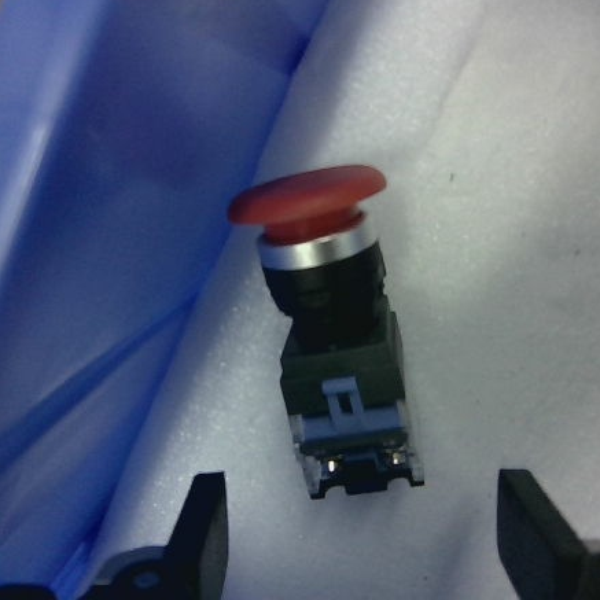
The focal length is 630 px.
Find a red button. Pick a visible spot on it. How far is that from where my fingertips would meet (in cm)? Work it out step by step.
Where the fingertips would meet: pixel (359, 500), depth ≈ 16.0 cm
Red button: pixel (301, 208), depth ≈ 14.2 cm
Ahead = object depth - fingertip depth = 14.2 - 16.0 = -1.8 cm
Right of the fingertips ≈ -1.4 cm
Down from the fingertips ≈ -7.2 cm
Straight-line distance = √(ahead² + right² + down²) = √((-1.8)² + (-1.4)² + (-7.2)²) = 7.6 cm
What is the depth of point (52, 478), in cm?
14.0
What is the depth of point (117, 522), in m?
0.210
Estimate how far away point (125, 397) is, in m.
0.164
